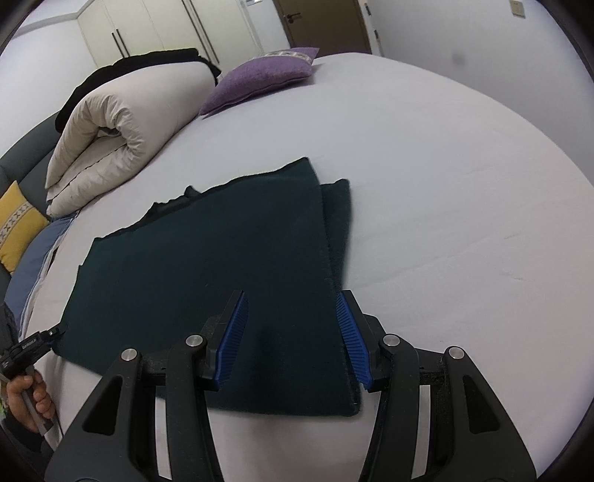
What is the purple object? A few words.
A purple cushion
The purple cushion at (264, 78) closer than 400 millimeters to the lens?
No.
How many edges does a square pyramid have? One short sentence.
A square pyramid has eight edges.
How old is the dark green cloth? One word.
Unknown
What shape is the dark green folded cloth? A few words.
Roughly rectangular
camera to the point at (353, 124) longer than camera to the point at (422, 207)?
Yes.
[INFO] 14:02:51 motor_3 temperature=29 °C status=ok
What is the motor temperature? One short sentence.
The motor temperature is 29 °C.
